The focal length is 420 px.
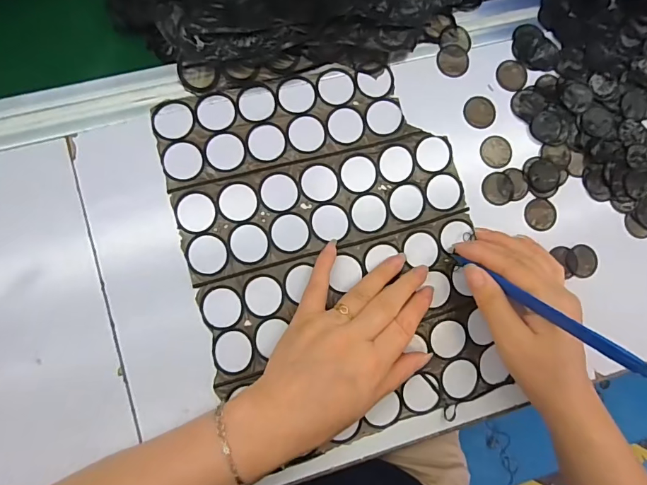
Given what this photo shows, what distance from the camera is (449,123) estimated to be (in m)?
0.353

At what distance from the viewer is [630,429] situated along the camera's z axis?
1030 millimetres

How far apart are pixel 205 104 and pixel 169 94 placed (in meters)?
0.029

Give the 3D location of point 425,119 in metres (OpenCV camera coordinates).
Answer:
(0.086, -0.103, 0.351)

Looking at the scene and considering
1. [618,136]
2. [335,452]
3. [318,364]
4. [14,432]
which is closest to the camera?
[318,364]

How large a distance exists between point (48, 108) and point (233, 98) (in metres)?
0.142

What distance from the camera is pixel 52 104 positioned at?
1.112 ft

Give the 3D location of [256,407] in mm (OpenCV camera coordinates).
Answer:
(-44, 110, 283)

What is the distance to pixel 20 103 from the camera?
0.336m

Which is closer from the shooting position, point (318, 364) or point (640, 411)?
point (318, 364)

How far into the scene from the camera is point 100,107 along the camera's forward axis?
1.105ft

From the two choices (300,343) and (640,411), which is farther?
(640,411)

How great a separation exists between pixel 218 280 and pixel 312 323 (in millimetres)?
83

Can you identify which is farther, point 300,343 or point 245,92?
point 245,92

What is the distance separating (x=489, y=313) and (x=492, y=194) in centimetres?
10.9

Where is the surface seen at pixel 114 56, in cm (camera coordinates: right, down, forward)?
(-21.6, -19.2, 44.8)

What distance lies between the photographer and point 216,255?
13.01 inches

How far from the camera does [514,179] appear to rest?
350 mm

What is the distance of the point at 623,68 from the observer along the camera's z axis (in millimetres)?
363

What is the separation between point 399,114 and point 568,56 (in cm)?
16.3

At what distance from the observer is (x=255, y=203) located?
1.107 ft

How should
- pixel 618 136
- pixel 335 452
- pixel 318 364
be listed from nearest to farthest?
pixel 318 364 → pixel 335 452 → pixel 618 136

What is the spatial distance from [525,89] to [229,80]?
25.2 centimetres
